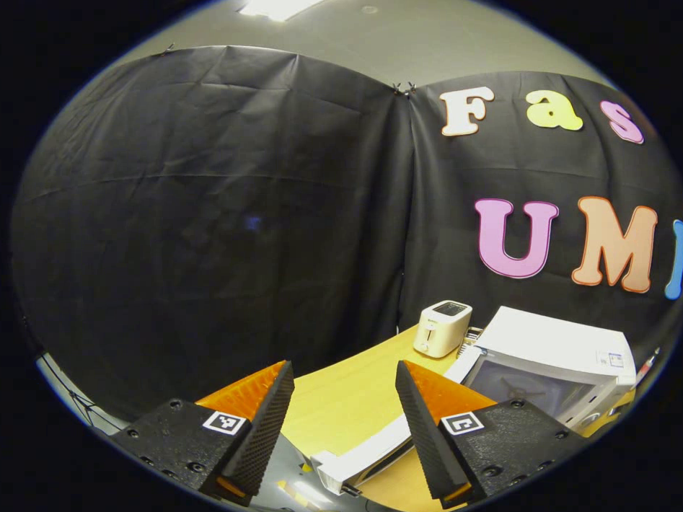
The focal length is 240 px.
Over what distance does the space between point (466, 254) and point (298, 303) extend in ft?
2.141

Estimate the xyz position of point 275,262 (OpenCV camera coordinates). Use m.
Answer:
(-0.201, 0.020, 0.674)

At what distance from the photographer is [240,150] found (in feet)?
1.865

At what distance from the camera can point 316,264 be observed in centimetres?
75.5

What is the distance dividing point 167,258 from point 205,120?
47.1 centimetres

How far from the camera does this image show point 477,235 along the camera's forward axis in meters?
0.750

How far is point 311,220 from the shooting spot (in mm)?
728

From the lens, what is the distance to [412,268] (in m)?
0.948

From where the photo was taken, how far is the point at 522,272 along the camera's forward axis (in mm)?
604

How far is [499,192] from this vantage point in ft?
2.140

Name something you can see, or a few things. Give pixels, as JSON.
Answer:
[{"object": "lit panel", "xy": [279, 6]}]

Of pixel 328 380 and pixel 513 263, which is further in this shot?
pixel 513 263

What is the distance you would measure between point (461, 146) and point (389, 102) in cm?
43.7

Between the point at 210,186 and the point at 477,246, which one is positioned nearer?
the point at 210,186

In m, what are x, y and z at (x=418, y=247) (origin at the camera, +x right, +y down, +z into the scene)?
(0.323, -0.041, 0.927)

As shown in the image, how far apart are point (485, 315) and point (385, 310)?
0.447 meters

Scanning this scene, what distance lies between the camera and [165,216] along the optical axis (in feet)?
1.575

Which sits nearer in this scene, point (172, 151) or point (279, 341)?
point (172, 151)
